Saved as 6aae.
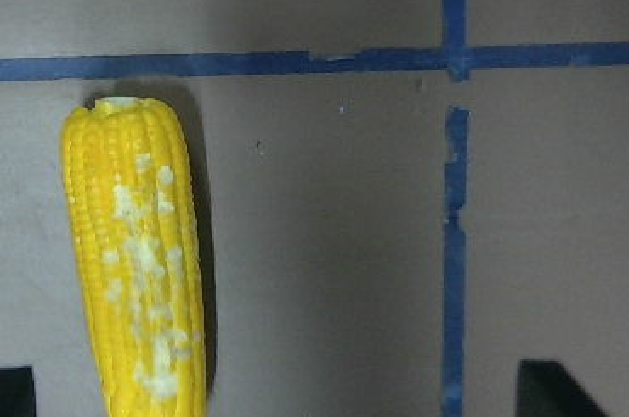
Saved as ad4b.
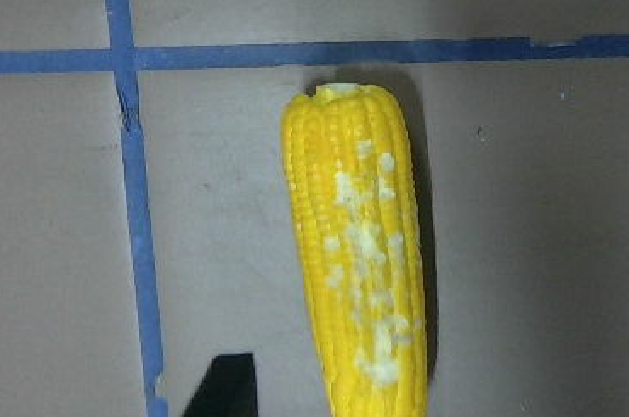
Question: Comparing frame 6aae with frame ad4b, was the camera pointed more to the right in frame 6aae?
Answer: Yes.

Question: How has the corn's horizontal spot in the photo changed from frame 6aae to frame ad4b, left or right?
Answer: Right.

